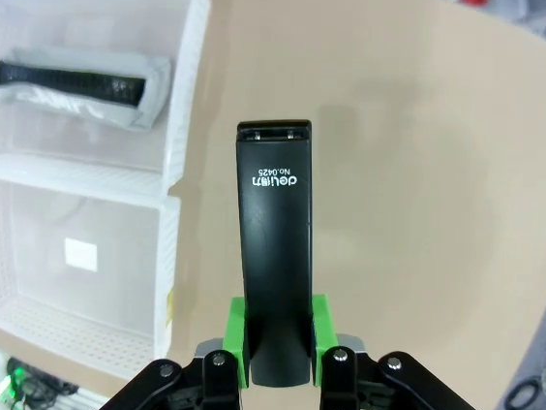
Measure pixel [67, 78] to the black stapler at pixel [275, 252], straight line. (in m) 0.267 m.
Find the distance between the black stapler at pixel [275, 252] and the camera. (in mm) 120 mm.
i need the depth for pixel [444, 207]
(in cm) 35.1 cm.
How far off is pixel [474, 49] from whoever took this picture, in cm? 31.1 cm.
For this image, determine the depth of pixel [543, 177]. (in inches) 13.1 in.
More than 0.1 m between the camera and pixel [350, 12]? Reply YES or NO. YES.
